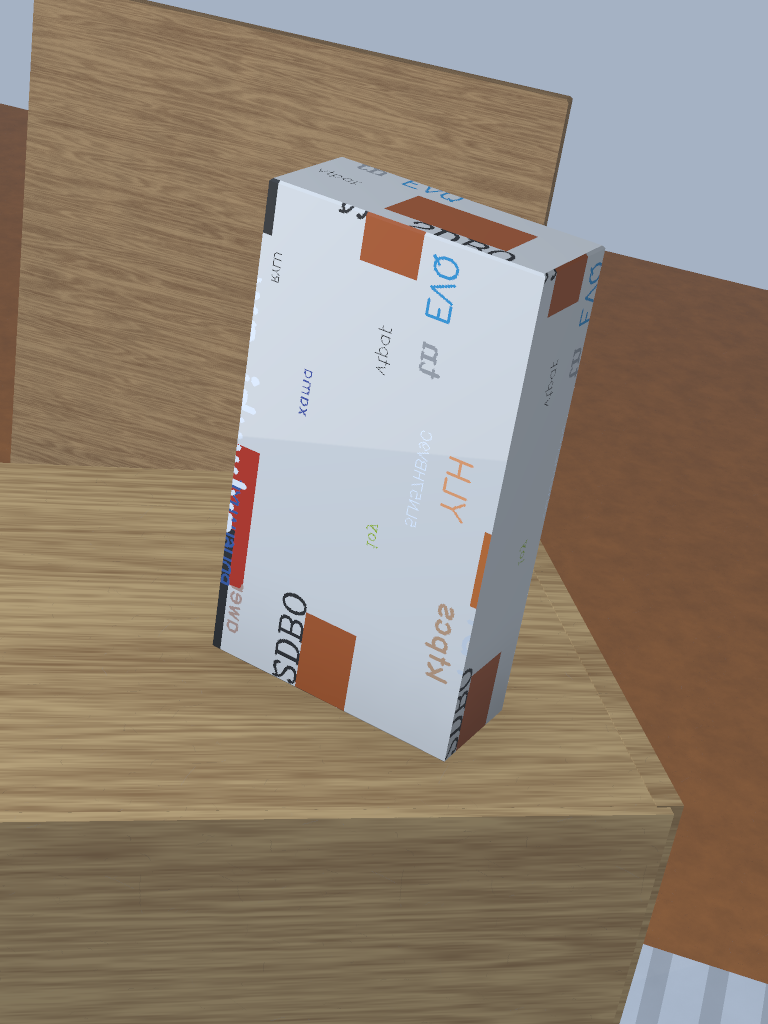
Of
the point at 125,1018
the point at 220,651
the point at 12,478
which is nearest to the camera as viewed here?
the point at 125,1018

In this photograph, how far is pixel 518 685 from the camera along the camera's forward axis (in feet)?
1.858

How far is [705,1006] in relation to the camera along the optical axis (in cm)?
124.9

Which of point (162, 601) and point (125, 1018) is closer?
point (125, 1018)

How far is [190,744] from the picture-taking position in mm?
511

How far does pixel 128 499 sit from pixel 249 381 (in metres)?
0.141

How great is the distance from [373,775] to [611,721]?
3.56 inches

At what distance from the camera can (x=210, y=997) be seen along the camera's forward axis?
0.517m

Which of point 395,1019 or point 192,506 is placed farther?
point 192,506

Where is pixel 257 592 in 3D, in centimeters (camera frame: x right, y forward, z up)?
(-4.0, 54.0, -2.6)

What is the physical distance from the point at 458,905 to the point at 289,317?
18.6 centimetres

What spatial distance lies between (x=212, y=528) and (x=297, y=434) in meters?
0.128

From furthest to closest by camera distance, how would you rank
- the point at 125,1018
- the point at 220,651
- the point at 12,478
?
the point at 12,478 → the point at 220,651 → the point at 125,1018

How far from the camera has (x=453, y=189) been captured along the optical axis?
8.169ft

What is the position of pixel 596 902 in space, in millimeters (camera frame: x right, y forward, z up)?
(66, 529, -122)

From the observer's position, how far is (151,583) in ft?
1.928

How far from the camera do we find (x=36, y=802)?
47.7 cm

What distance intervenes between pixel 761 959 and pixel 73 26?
1.714 meters

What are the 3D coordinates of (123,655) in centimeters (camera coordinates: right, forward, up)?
(-8.4, 54.7, -4.6)

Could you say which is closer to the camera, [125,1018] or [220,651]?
[125,1018]

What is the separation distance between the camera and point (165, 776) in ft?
1.628

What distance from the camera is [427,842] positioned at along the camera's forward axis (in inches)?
19.79

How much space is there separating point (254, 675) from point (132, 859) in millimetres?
85
